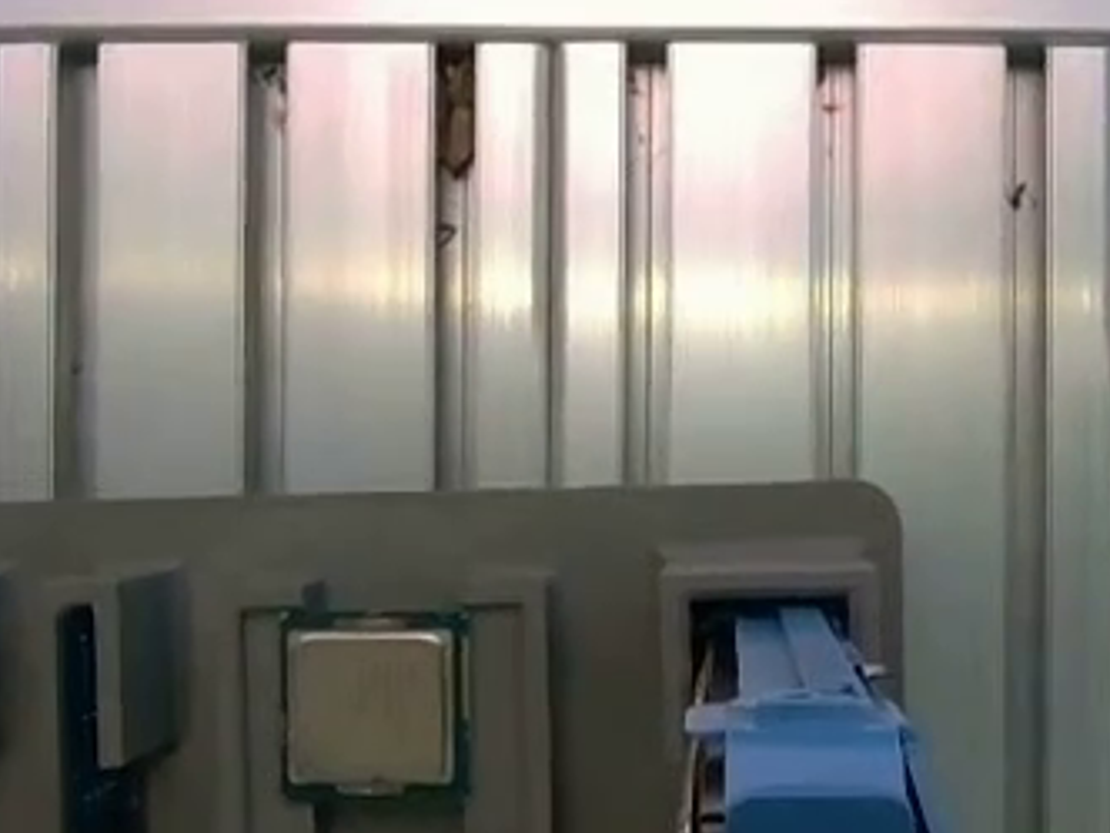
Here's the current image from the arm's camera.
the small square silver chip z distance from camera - 25.6 centimetres
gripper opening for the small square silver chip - 3.2 centimetres
